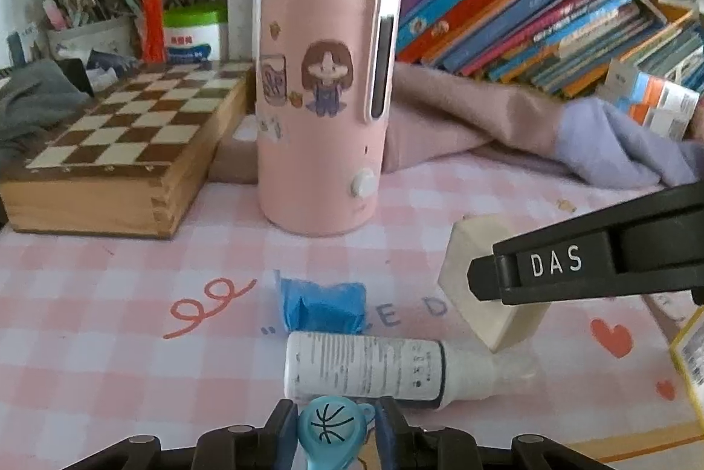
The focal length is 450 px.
Down or up in the picture: which way must the purple cloth located at (605, 149) go to end up at the white bottle located at (434, 375)?
down
Okay, so there's the wooden chessboard box located at (125, 167). Is the purple cloth located at (605, 149) farther from the camera than that, or closer?
farther
If someone dragged the white bottle located at (434, 375) to the purple cloth located at (605, 149), would that drag bring the object closer to the camera or farther from it?
farther
On screen, must the wooden chessboard box located at (125, 167) move down or up to reach the white bottle located at (434, 375)?
down
For a robot that picked up the purple cloth located at (605, 149), which way would it carry it to reach the white bottle located at (434, 375), left or right in the frame?
left
To bring the white bottle located at (434, 375) to the wooden chessboard box located at (125, 167), is the motion to the right or to the left in the image?
left
is the white bottle located at (434, 375) too wide for a gripper opening of 11 millimetres? (Y/N)
Y
